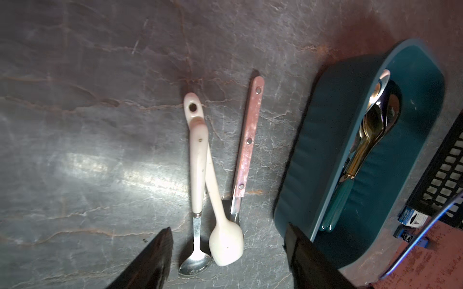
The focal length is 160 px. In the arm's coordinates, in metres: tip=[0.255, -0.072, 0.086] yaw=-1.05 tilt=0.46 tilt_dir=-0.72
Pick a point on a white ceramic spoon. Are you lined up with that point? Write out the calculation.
White ceramic spoon: pixel (225, 240)
Where the gripper would land: (201, 182)
Offset right in the image ≈ 0.019 m
Offset up in the image ≈ -0.063 m
Image right, in the arm's axes = (cos(yaw), sin(yaw)) = (cos(-1.05), sin(-1.05)) = (0.498, -0.867)
Image up, in the arm's axes = (-sin(yaw), cos(yaw)) = (0.867, 0.498)
Move = offset right × image right + offset up × image up = 0.019 × (0.498, -0.867) + (-0.063) × (0.867, 0.498) = (-0.045, -0.048) m
Target = tip + move = (0.255, -0.072) + (-0.045, -0.048) = (0.210, -0.120) m
Length of the move = √((-0.045)² + (-0.048)²) = 0.066 m
Lined up (within 0.02 m)? 0.066 ≥ 0.02, so no
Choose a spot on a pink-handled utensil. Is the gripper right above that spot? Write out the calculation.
Pink-handled utensil: pixel (248, 140)
Where the gripper would land: (201, 182)
Offset right in the image ≈ 0.049 m
Offset up in the image ≈ 0.029 m
Image right, in the arm's axes = (cos(yaw), sin(yaw)) = (cos(-1.05), sin(-1.05)) = (0.498, -0.867)
Image up, in the arm's axes = (-sin(yaw), cos(yaw)) = (0.867, 0.498)
Move = offset right × image right + offset up × image up = 0.049 × (0.498, -0.867) + 0.029 × (0.867, 0.498) = (0.050, -0.028) m
Target = tip + move = (0.255, -0.072) + (0.050, -0.028) = (0.305, -0.100) m
Length of the move = √(0.050² + (-0.028)²) = 0.057 m
Lined up (within 0.02 m)? 0.057 ≥ 0.02, so no
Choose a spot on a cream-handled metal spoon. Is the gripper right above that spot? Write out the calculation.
Cream-handled metal spoon: pixel (198, 162)
Where the gripper would land: (201, 182)
Offset right in the image ≈ -0.002 m
Offset up in the image ≈ 0.018 m
Image right, in the arm's axes = (cos(yaw), sin(yaw)) = (cos(-1.05), sin(-1.05)) = (0.498, -0.867)
Image up, in the arm's axes = (-sin(yaw), cos(yaw)) = (0.867, 0.498)
Move = offset right × image right + offset up × image up = -0.002 × (0.498, -0.867) + 0.018 × (0.867, 0.498) = (0.015, 0.011) m
Target = tip + move = (0.255, -0.072) + (0.015, 0.011) = (0.270, -0.061) m
Length of the move = √(0.015² + 0.011²) = 0.019 m
Lined up (within 0.02 m)? 0.019 < 0.02, so yes
